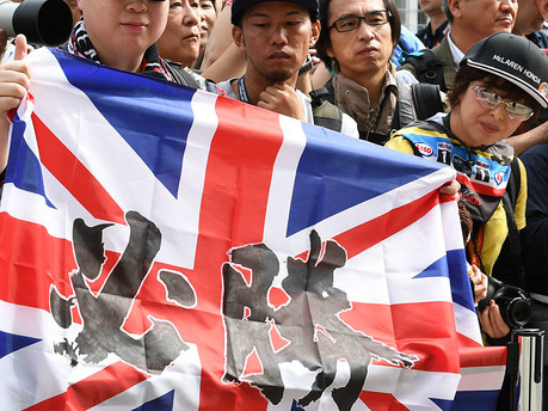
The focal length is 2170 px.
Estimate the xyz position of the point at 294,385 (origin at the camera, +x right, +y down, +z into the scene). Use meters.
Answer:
(0.06, 0.49, 5.95)

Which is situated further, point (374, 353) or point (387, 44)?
point (387, 44)

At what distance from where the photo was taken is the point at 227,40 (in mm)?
9482

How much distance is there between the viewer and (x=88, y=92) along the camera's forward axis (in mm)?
6016

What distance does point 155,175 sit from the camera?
20.0ft

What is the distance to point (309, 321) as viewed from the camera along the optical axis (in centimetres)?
622

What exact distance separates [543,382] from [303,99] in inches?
50.8

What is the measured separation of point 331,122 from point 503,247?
74 centimetres

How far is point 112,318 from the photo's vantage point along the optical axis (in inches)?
227

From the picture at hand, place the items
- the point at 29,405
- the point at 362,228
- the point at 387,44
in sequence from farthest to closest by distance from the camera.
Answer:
the point at 387,44, the point at 362,228, the point at 29,405

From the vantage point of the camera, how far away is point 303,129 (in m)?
6.56

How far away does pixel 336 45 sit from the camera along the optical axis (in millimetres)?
9148

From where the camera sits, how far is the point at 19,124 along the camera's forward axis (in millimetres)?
5678

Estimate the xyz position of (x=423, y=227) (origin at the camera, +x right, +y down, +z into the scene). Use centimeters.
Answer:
(46, 7, 663)

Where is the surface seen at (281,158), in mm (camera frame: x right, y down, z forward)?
(21, -139, 6392)

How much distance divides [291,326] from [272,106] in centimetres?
118

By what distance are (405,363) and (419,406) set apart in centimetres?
13

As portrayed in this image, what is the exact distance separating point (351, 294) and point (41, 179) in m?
1.11

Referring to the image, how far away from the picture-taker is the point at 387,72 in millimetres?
9046

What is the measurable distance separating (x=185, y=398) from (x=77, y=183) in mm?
660

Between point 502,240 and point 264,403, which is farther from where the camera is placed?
point 502,240

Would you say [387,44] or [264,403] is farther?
[387,44]

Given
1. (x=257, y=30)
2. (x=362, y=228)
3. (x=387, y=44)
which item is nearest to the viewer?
(x=362, y=228)
